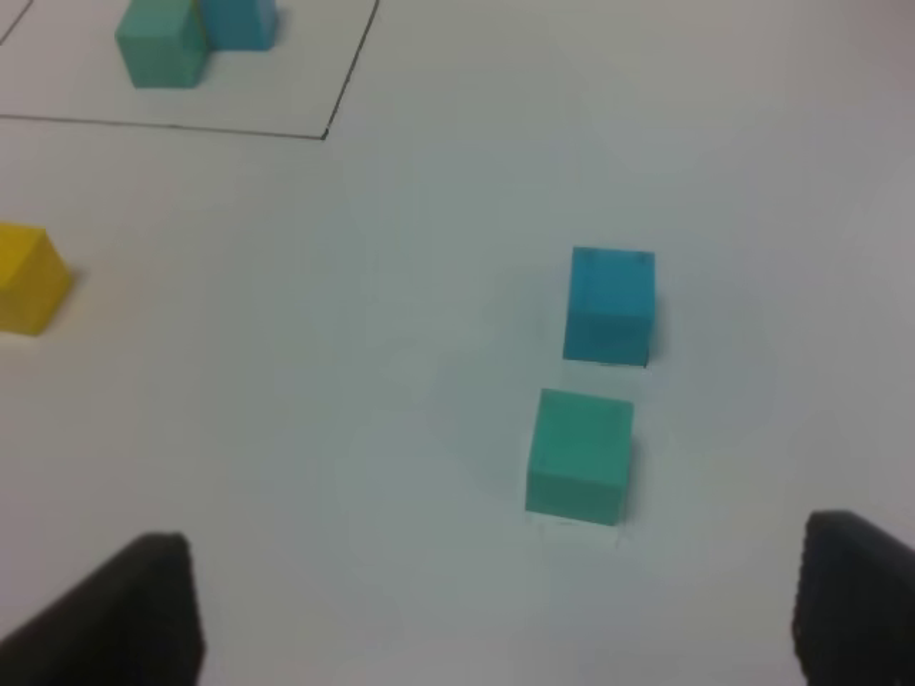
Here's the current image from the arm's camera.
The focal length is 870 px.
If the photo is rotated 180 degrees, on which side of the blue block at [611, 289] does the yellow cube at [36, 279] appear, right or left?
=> Right.
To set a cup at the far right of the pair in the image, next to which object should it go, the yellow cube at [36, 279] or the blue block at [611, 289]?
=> The blue block.
